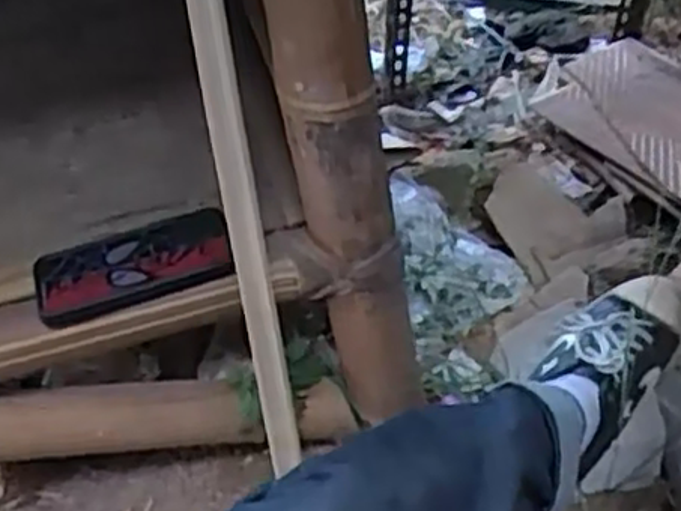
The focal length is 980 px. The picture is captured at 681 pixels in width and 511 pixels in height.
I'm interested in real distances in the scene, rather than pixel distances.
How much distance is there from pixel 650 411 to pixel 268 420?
1.221ft

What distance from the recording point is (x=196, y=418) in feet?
2.994

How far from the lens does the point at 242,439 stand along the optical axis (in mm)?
933

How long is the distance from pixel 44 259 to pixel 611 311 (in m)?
0.521

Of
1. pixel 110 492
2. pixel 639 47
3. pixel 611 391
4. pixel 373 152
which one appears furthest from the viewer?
pixel 639 47

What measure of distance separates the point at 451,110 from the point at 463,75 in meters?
0.096

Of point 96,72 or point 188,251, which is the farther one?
point 96,72

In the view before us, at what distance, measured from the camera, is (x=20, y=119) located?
1.052 m

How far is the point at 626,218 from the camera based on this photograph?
47.13 inches

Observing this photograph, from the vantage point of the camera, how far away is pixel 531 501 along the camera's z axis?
30.34 inches

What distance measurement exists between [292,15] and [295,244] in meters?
0.230

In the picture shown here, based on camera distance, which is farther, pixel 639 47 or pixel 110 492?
pixel 639 47

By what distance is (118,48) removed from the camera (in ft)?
3.603

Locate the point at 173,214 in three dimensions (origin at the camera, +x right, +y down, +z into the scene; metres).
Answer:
(-0.150, -0.037, 0.884)

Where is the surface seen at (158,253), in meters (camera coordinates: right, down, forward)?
(-0.156, -0.002, 0.842)

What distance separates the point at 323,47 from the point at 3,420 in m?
0.440

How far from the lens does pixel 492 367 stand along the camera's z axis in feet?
3.346

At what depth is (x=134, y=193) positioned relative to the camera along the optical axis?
92.2 cm

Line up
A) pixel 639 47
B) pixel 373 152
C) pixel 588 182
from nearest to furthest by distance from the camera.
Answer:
pixel 373 152 → pixel 588 182 → pixel 639 47

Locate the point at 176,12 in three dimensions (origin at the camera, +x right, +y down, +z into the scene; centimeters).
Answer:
(-18.6, -27.6, 111.0)

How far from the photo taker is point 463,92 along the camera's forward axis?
145.0cm

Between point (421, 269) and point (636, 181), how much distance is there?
34.5cm
